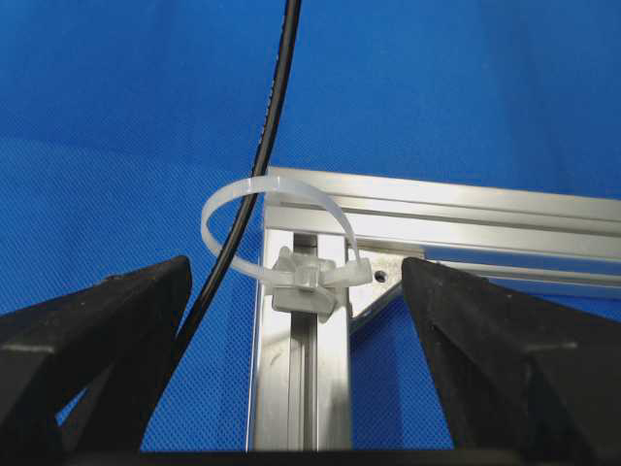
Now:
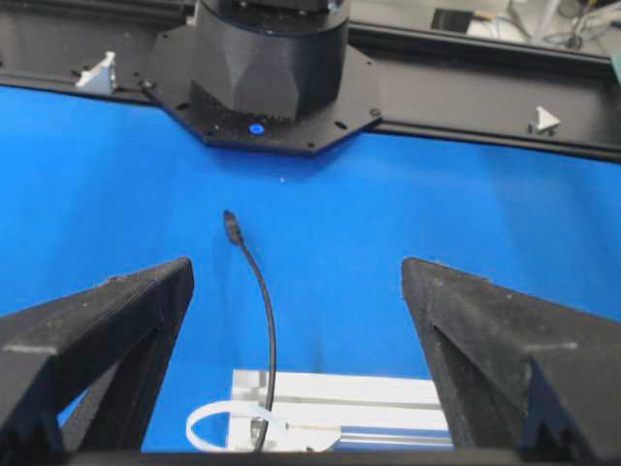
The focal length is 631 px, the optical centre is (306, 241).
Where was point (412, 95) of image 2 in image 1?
out of view
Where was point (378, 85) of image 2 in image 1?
out of view
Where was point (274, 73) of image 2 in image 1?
out of view
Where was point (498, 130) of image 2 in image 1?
out of view
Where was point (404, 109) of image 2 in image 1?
out of view
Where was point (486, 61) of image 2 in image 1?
out of view
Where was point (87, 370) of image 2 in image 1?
on the gripper
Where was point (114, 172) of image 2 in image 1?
out of view
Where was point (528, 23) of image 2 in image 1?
out of view
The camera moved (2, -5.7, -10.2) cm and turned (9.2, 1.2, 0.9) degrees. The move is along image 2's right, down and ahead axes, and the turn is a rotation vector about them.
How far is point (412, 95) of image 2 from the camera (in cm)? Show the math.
In image 1: out of view, so can't triangulate
Depth ≈ 60.1 cm
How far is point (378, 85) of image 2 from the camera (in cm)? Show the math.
In image 1: out of view, so can't triangulate
Depth ≈ 58.8 cm
